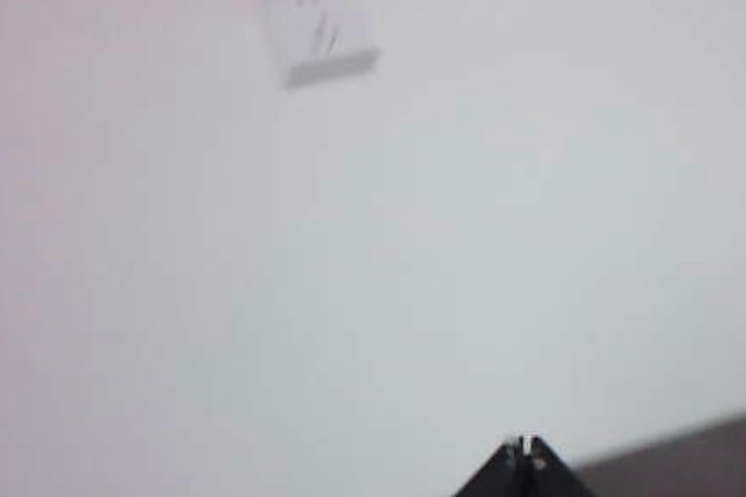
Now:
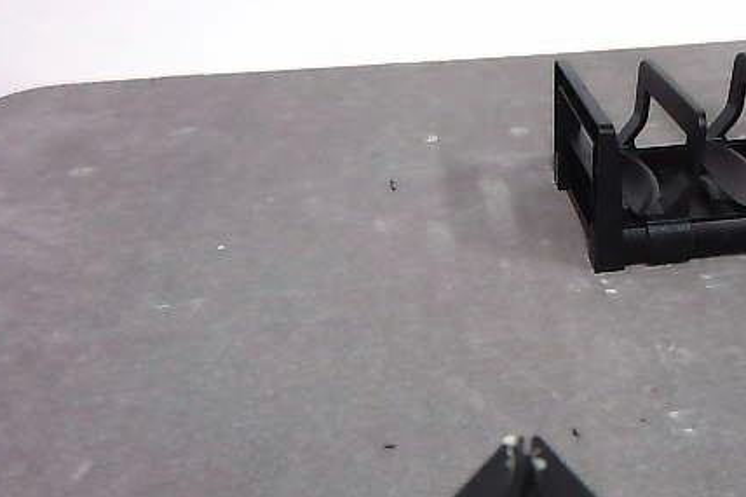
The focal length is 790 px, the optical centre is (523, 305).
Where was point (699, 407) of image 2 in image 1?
out of view
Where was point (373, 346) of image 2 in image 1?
out of view
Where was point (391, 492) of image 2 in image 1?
out of view
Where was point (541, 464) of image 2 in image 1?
on the gripper
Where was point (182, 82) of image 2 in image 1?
out of view
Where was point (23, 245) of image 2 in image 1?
out of view
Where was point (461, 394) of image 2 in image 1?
out of view
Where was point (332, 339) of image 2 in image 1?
out of view
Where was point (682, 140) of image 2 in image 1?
out of view
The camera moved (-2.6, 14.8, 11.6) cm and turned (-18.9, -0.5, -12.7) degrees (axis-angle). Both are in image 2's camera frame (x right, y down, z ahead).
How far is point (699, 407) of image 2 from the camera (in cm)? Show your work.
Same point in image 1: out of view, so can't triangulate
Estimated depth: about 32.4 cm
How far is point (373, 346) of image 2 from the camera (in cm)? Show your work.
Same point in image 1: out of view, so can't triangulate
Estimated depth: about 36.2 cm
